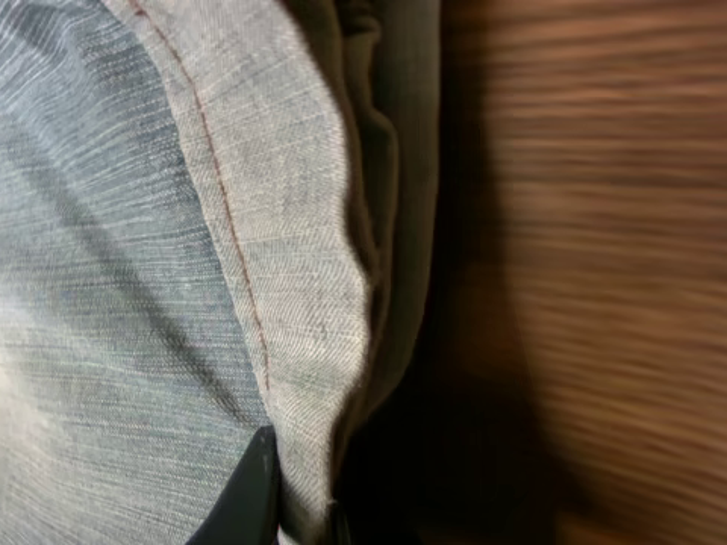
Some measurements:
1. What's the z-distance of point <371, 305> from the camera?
Approximately 0.088 metres.
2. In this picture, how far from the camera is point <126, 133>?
Approximately 0.111 metres.
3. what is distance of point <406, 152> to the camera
Approximately 0.086 metres.
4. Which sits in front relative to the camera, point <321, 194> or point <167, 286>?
Point <321, 194>.
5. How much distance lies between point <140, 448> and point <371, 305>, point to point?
Approximately 0.079 metres.
